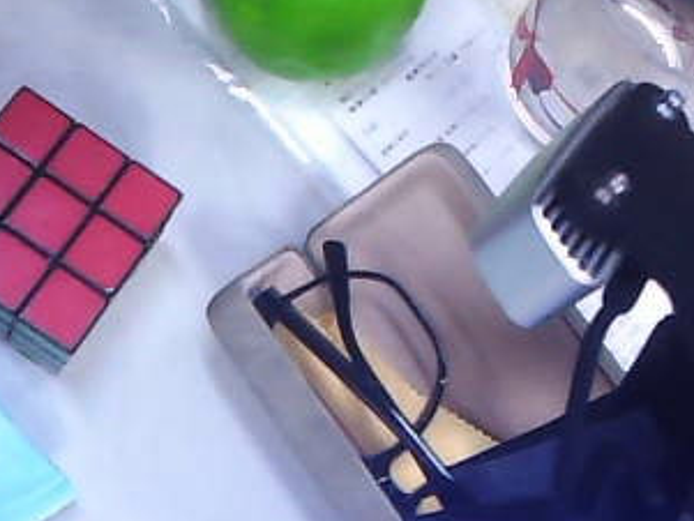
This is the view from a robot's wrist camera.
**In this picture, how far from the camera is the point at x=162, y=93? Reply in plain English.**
It's roughly 37.0 centimeters from the lens.

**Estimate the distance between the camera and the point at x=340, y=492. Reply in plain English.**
The camera is 35.0 centimeters from the point at x=340, y=492.

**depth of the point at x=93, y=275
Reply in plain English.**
Maybe 29.3 centimeters.

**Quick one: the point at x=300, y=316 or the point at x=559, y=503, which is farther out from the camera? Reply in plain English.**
The point at x=300, y=316.

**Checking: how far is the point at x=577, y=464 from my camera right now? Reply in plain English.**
I'd say 25.8 centimeters.

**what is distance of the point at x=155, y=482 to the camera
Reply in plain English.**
34.3 centimeters.

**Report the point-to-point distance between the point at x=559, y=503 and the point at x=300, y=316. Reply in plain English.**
It comes to 11.4 centimeters.

